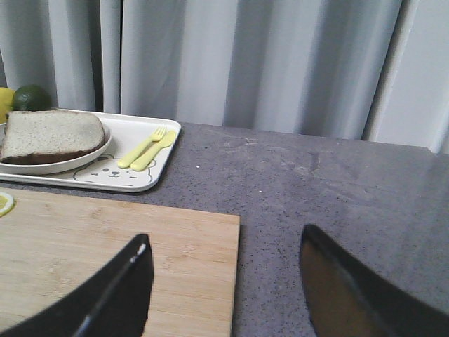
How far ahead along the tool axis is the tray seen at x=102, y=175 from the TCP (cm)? 37.8 cm
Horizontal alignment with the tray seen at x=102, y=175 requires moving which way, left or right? Left
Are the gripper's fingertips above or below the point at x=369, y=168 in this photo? Below
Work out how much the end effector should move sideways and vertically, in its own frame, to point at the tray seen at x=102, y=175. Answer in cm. 18.5 cm left, 13.1 cm down
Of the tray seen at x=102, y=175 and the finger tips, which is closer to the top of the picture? The tray seen at x=102, y=175
